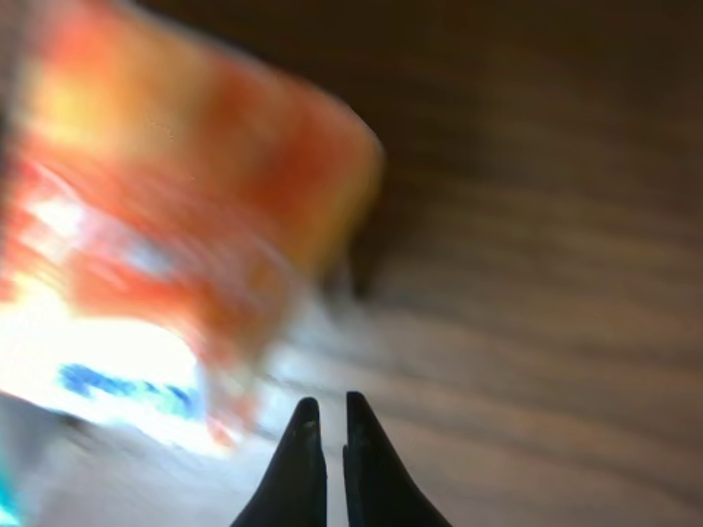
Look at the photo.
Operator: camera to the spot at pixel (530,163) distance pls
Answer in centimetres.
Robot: about 10.9 cm
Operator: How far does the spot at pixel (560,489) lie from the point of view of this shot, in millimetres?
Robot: about 145 mm
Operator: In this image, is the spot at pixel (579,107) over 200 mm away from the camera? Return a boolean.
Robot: false
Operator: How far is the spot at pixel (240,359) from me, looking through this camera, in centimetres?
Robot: about 9.0 cm
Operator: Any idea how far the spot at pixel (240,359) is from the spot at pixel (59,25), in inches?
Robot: about 2.5 in
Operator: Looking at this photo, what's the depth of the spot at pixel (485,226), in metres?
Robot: about 0.114 m
